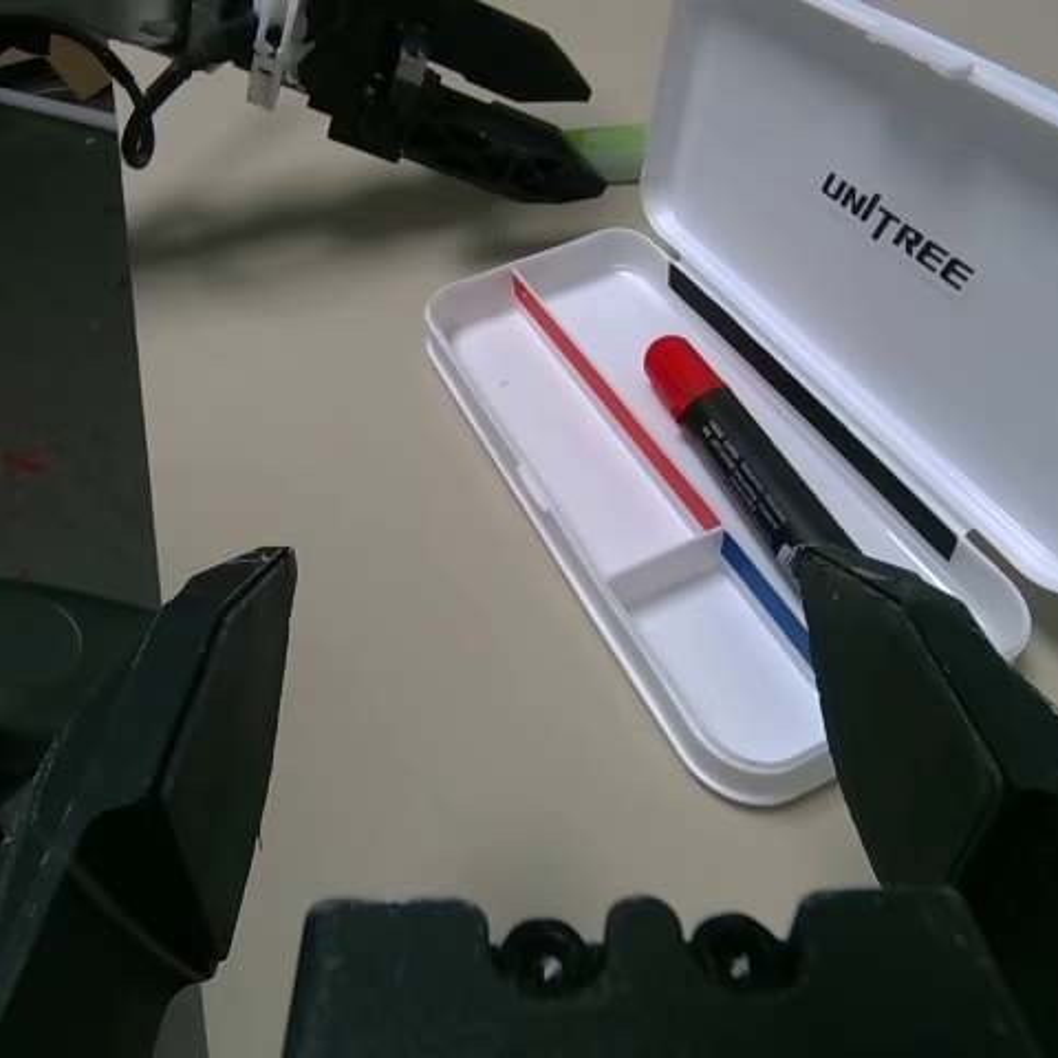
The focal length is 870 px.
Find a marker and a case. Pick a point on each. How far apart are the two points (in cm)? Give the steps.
Marker: at (787, 516), depth ≈ 21.6 cm
Case: at (979, 351), depth ≈ 20.0 cm
Gap in the image plane ≈ 5.5 cm
Depth gap = 21.6 - 20.0 = 1.6 cm
Total distance = √(gap in the image plane² + depth gap²) = √(5.5² + 1.6²) = 5.7 cm
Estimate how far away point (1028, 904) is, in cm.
7.7
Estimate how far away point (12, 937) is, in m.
0.065
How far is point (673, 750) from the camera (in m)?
0.201
